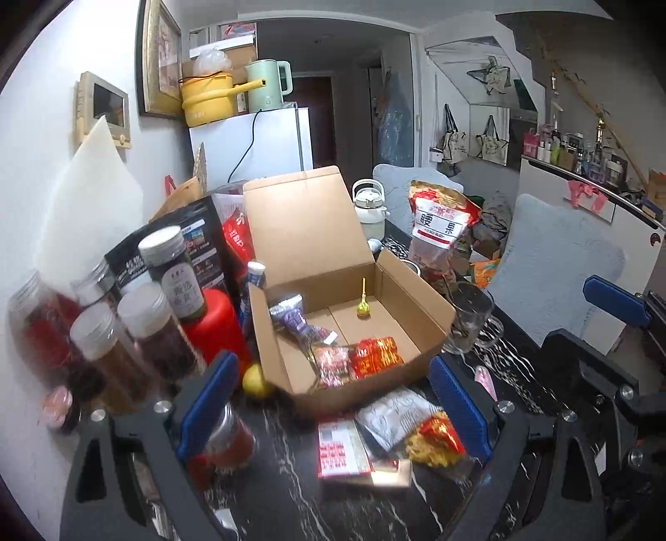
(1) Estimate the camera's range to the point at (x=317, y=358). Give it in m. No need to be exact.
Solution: Maybe 0.39 m.
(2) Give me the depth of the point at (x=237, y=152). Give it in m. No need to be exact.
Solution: Around 0.90 m.
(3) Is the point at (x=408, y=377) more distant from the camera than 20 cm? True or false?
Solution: True.
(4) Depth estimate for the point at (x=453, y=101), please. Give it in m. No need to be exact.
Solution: Roughly 1.64 m from the viewpoint.
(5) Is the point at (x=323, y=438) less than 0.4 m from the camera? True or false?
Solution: True.
